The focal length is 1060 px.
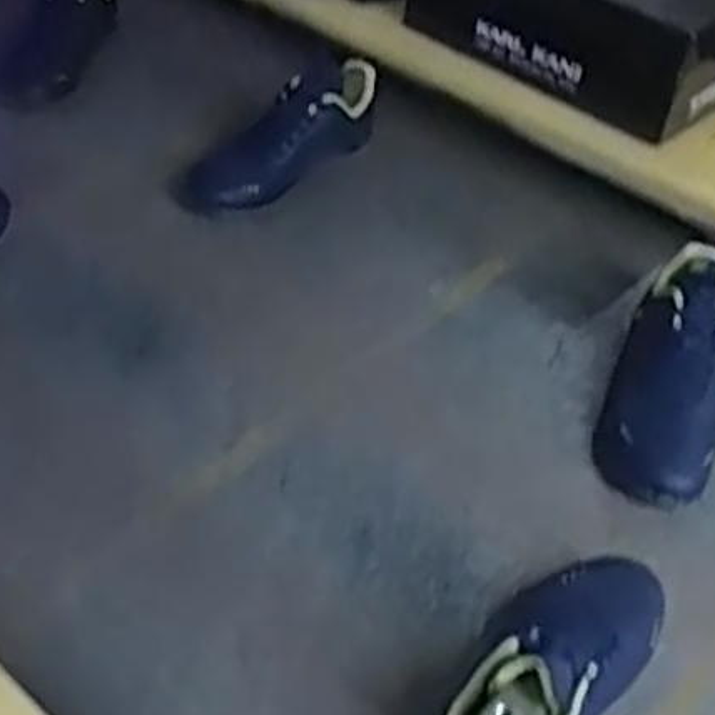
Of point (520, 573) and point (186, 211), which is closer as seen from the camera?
point (520, 573)

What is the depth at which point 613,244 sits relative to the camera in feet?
3.52

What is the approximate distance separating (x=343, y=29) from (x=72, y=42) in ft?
1.08

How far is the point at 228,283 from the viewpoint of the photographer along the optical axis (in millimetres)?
958

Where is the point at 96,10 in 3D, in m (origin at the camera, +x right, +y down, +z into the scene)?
(-0.297, -0.393, 1.199)

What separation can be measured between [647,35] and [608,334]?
32.8 cm

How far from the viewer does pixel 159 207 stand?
103.5 centimetres

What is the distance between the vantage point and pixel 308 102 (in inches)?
41.39

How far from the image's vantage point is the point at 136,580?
69.4 centimetres

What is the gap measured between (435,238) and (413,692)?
494 millimetres

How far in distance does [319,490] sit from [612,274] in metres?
0.41

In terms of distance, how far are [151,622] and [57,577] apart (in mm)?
70

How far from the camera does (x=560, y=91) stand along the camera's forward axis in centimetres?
115.8

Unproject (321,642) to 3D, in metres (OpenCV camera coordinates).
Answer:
(-0.024, 0.187, 0.691)

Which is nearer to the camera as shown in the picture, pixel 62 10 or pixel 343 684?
pixel 343 684

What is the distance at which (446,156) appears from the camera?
1159 mm

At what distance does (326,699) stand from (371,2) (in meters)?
0.93

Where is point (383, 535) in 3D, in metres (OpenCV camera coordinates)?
(0.018, 0.128, 0.757)

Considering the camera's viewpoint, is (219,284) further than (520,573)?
Yes

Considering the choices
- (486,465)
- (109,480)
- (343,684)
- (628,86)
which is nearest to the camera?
(343,684)

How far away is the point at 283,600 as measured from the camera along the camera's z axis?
70.5 centimetres

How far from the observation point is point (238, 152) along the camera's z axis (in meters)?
1.05

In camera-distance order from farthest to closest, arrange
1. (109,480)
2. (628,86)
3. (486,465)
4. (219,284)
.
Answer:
1. (628,86)
2. (219,284)
3. (486,465)
4. (109,480)
